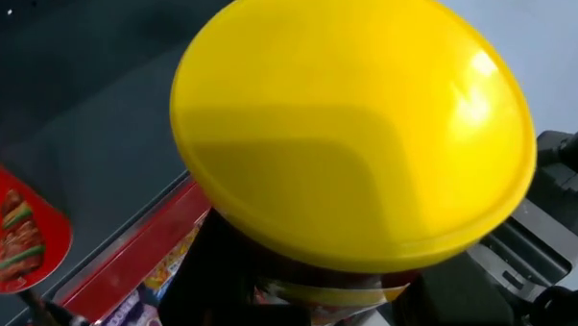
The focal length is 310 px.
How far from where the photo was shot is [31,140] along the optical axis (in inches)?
11.03

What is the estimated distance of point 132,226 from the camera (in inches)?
9.85

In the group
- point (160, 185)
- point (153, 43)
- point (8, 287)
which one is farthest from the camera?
point (153, 43)

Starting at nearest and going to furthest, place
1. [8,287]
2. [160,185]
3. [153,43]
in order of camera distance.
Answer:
[8,287]
[160,185]
[153,43]

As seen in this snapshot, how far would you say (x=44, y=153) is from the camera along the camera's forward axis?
10.79 inches

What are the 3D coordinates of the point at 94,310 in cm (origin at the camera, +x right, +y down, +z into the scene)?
(-14.7, 11.1, 23.3)

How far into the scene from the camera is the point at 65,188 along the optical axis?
257mm

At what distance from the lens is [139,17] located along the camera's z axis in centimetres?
38.8

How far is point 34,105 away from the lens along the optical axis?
30.3cm

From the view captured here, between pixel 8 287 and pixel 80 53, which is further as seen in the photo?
pixel 80 53

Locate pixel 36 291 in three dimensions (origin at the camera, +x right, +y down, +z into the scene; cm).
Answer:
(-17.6, 9.0, 21.6)

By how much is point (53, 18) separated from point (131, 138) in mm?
215

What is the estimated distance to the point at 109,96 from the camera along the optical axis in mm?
315

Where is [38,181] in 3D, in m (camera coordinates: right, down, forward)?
(-0.207, 0.015, 0.258)

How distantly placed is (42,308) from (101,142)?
0.138 meters

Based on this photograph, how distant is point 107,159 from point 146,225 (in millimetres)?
73

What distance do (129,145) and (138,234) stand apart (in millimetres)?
84

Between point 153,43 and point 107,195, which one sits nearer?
point 107,195

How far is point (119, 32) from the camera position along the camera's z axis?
371mm

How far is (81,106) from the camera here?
307 mm

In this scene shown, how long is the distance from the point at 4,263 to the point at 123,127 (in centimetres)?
14.1

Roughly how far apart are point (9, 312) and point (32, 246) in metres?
0.048
